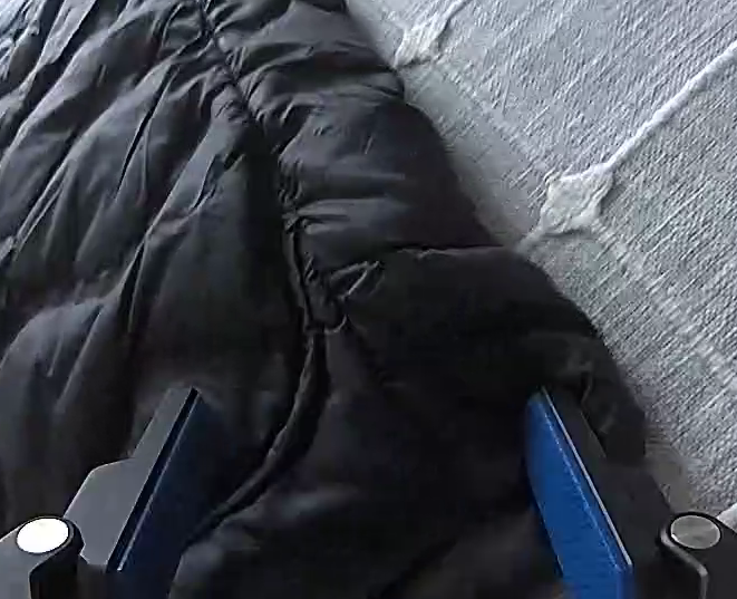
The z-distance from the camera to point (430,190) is one hundred twenty-seven millimetres.
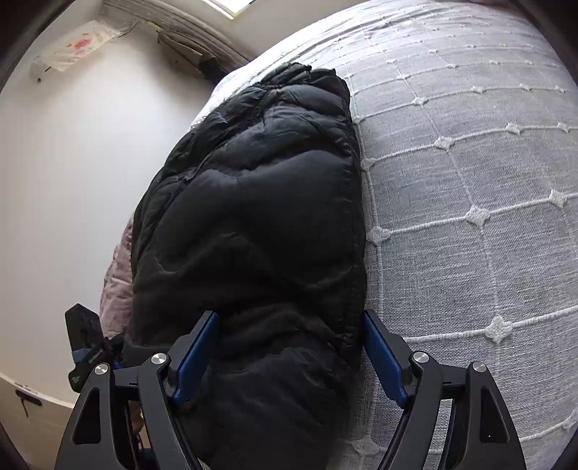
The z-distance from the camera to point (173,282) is one hundred twenty-four millimetres.
